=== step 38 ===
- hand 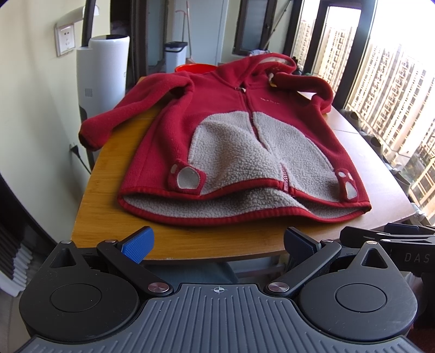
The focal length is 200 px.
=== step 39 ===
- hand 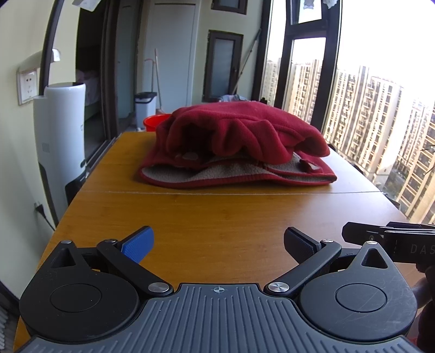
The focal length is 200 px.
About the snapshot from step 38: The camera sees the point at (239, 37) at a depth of 207.7 cm.
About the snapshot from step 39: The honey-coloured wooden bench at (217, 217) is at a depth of 26.2 cm.
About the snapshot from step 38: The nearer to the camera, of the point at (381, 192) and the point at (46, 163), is the point at (381, 192).
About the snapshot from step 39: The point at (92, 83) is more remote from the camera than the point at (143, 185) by 167.3 cm.
